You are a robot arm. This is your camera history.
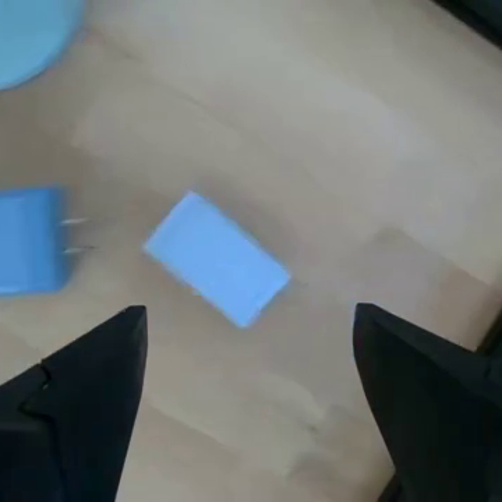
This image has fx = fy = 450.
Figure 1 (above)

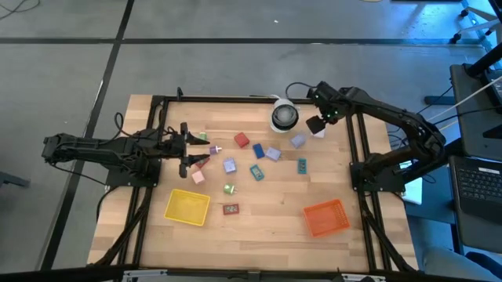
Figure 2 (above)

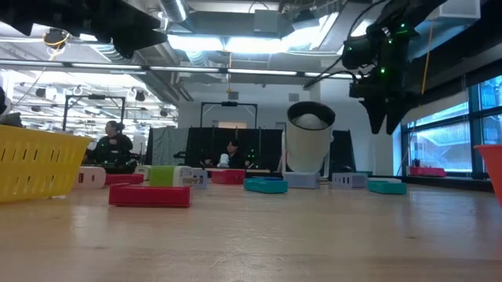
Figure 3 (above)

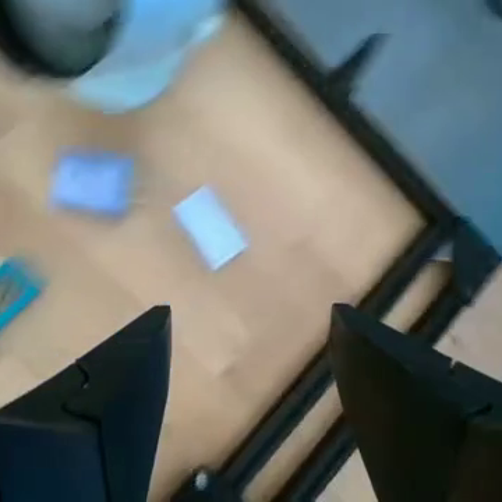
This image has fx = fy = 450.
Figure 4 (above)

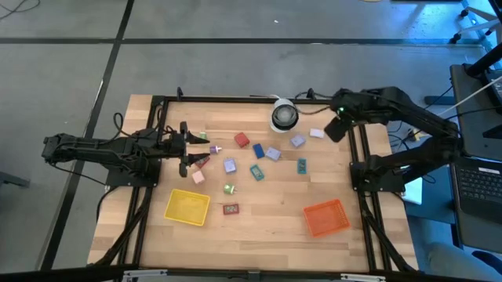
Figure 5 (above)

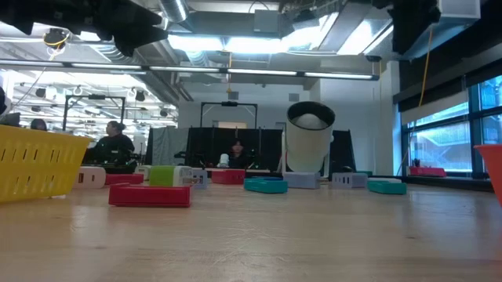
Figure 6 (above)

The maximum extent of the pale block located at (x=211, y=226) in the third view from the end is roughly 6.3 centimeters.
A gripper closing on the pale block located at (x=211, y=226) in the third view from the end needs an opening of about 3.8 centimeters.
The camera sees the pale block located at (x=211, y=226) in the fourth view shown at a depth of 37.4 centimeters.
